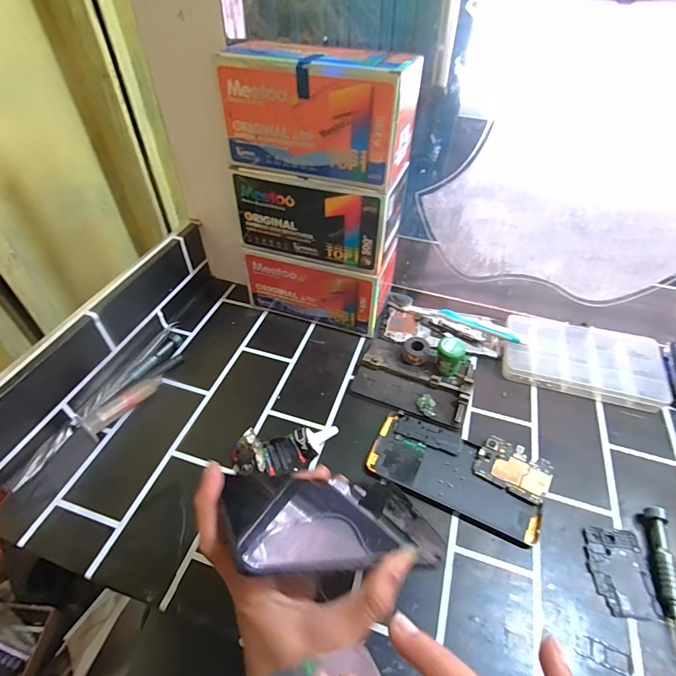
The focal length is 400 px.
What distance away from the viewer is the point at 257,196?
1.397ft

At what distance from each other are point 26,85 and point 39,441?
61.8 cm

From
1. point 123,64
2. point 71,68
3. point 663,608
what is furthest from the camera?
point 71,68

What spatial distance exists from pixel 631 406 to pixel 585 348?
82mm

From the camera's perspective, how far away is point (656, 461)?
1.329ft

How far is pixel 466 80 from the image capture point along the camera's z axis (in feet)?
1.279

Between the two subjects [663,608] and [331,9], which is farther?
[331,9]

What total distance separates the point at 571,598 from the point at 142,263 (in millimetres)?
537

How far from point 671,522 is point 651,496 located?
0.025 meters

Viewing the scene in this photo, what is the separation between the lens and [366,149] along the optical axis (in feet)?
1.191

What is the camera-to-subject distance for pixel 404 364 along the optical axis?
1.559 ft

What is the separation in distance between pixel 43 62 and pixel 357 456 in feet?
2.741

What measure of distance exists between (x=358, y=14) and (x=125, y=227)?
0.764 meters

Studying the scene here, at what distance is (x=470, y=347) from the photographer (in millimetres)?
504

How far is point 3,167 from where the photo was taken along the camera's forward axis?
2.121ft

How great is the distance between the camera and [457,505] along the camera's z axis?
370 millimetres

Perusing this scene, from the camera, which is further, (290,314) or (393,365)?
(290,314)

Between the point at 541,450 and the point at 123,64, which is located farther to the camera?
the point at 123,64

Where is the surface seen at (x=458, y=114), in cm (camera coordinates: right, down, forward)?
(12.5, -23.1, 41.0)

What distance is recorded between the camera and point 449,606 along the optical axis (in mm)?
317

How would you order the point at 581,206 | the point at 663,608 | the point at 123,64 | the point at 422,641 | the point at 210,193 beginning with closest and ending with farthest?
1. the point at 422,641
2. the point at 663,608
3. the point at 581,206
4. the point at 210,193
5. the point at 123,64

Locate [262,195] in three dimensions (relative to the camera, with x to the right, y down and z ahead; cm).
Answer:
(-8.1, -15.3, 42.5)

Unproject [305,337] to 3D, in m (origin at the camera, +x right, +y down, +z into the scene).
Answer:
(-0.043, -0.001, 0.518)
